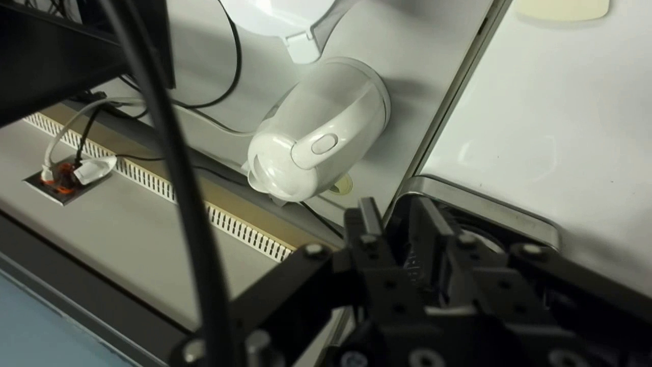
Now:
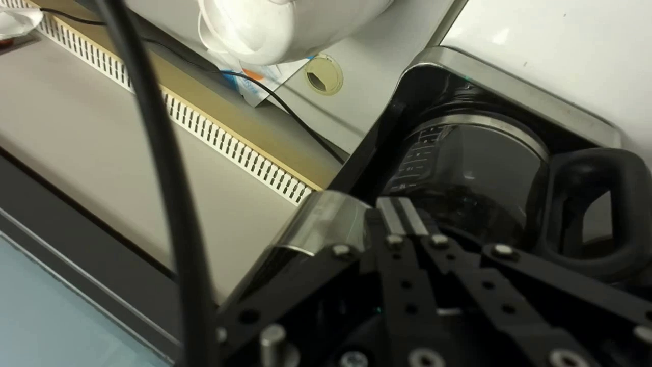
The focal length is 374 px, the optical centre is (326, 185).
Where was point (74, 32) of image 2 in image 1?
[139, 168]
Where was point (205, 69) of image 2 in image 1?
[242, 184]
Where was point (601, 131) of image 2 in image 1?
[541, 230]
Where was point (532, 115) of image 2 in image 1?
[489, 224]
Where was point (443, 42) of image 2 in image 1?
[422, 171]
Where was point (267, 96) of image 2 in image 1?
hidden
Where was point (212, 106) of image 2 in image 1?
[247, 213]
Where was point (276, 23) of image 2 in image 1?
[305, 178]
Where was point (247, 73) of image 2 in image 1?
hidden
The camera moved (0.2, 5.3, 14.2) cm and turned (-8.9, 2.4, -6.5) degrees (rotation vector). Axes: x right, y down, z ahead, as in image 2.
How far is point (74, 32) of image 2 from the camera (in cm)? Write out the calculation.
Match in image 1: (139, 168)
Lens distortion: small
With the camera's turn undone = (139, 168) rotated by (8.9, -2.4, 6.5) degrees = (121, 85)
Shift in y = 85 - 32 = 53 px
Pixels from centre = 85 - 185 = -100 px
Depth = (focal length * move down - pixels from centre * move ahead) / shift = (374 * 5.3 - (-100) * 14.2) / 53 = (1982.2 - (-1420)) / 53 = 3402.2 / 53 = 64.2 cm
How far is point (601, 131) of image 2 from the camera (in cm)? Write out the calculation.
Match in image 1: (541, 230)
Lens distortion: small
With the camera's turn undone = (541, 230) rotated by (8.9, -2.4, 6.5) degrees = (515, 194)
Shift in x = 515 - 601 = -86 px
Pixels from centre = 515 - 326 = 189 px
Depth = (focal length * move right - pixels from centre * move ahead) / shift = (374 * 0.2 - 189 * 14.2) / (-86) = (74.8 - 2683.8) / (-86) = -2609 / (-86) = 30.3 cm
